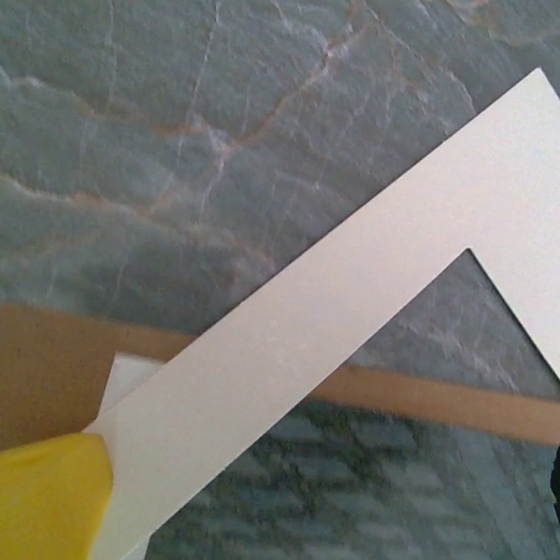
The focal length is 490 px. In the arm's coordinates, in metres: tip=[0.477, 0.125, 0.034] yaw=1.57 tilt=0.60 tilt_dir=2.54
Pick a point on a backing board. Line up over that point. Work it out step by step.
Backing board: at (42, 365)
Going straight down, the gripper lands at: (303, 444)
Offset right in the picture ≈ -0.052 m
Offset up in the picture ≈ 0.020 m
Picture right, in the arm's axes = (cos(yaw), sin(yaw)) = (cos(1.57), sin(1.57)) = (0.001, 1.000)
Picture up, in the arm's axes = (-sin(yaw), cos(yaw)) = (-1.000, 0.001)
Move = offset right * picture right + offset up * picture up = -0.052 * (0.001, 1.000) + 0.020 * (-1.000, 0.001) = (-0.020, -0.052) m
Goal = tip + move = (0.477, 0.125) + (-0.020, -0.052) = (0.457, 0.073) m
Length of the move = sqrt((-0.020)^2 + (-0.052)^2) = 0.056 m
Lined up to begin with (within 0.02 m)? 0.056 >= 0.02, so no
